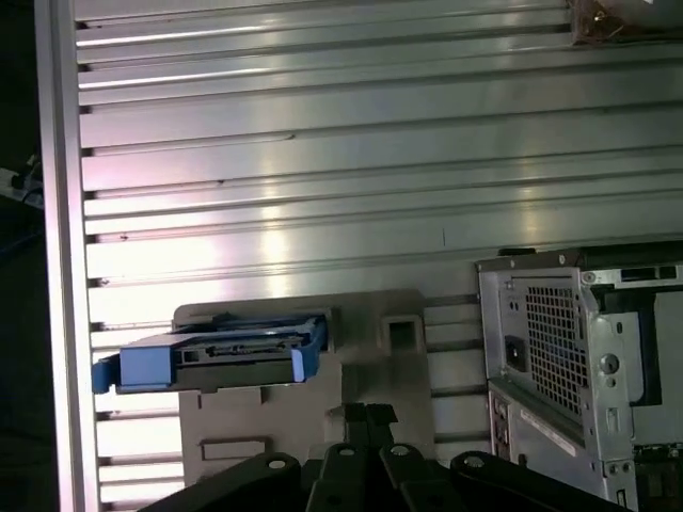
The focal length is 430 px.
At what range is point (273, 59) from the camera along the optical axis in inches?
15.23

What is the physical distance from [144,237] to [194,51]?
6.99 inches

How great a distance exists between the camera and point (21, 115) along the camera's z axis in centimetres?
122.1

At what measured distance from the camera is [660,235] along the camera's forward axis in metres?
0.37

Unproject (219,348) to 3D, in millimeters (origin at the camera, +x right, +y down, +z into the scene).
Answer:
(-63, 46, 222)

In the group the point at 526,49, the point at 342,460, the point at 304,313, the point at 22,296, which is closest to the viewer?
the point at 342,460

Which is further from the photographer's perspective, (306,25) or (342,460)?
(306,25)

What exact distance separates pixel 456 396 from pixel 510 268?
14.1cm

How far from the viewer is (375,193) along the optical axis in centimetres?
38.0

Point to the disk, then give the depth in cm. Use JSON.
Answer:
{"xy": [229, 353], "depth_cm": 22.1}

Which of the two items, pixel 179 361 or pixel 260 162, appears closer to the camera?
pixel 179 361

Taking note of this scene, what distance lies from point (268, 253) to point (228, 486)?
0.963 feet

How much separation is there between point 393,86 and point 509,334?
0.24 m

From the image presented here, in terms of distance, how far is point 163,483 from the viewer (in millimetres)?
371

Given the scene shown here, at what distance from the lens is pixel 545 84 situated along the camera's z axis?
380 mm

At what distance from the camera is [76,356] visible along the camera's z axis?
1.248 ft

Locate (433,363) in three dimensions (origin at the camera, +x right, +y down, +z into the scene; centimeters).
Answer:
(8.3, 9.0, 37.2)

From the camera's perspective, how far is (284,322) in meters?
0.33
